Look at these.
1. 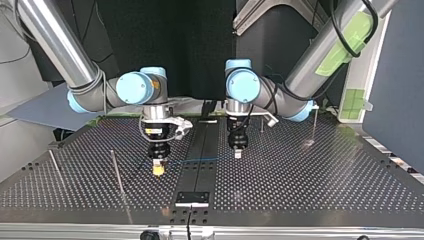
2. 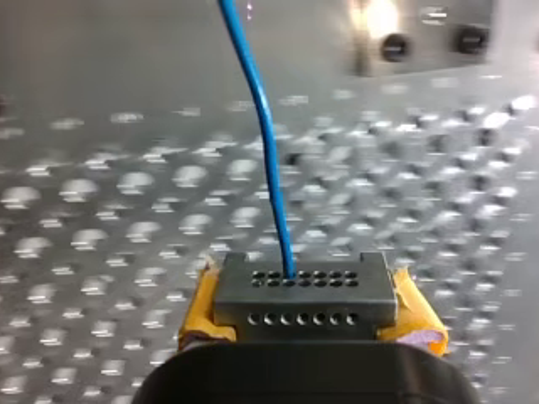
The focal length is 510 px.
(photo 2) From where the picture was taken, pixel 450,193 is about 214 mm away.
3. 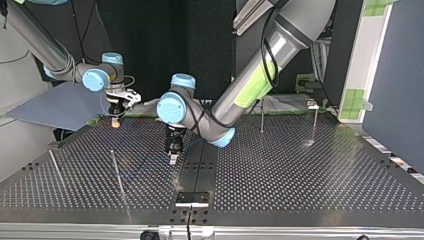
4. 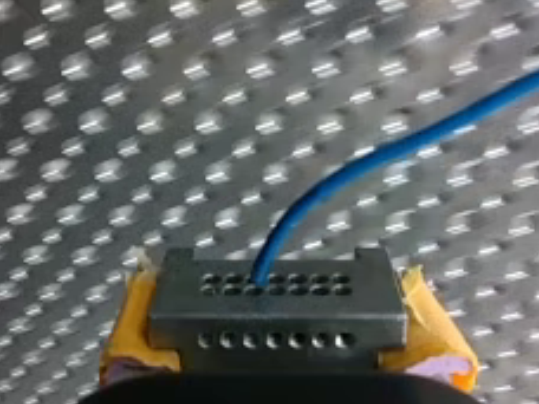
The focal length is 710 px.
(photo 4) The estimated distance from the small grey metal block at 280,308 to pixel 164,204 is 149 mm.
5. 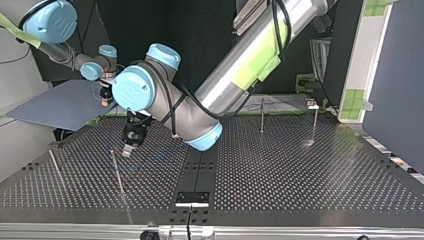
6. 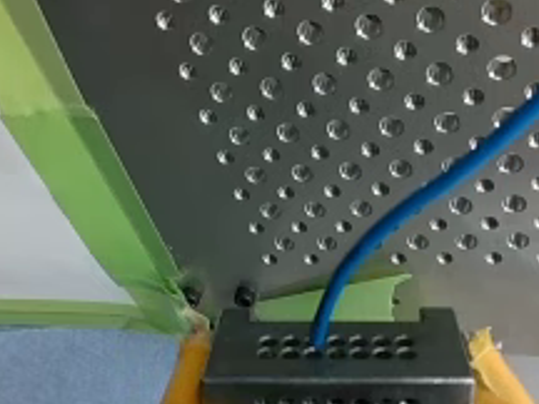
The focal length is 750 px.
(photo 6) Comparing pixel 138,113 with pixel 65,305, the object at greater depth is pixel 65,305.
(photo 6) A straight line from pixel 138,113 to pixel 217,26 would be 59 mm long.
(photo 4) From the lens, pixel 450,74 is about 212 mm away.
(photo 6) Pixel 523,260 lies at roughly 308 mm from the camera.
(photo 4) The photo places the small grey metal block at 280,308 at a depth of 114 mm.
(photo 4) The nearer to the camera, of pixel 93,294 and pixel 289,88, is pixel 289,88.
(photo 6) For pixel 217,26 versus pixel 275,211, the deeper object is pixel 275,211.
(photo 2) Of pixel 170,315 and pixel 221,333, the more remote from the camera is pixel 170,315.
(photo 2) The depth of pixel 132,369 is 221 mm.
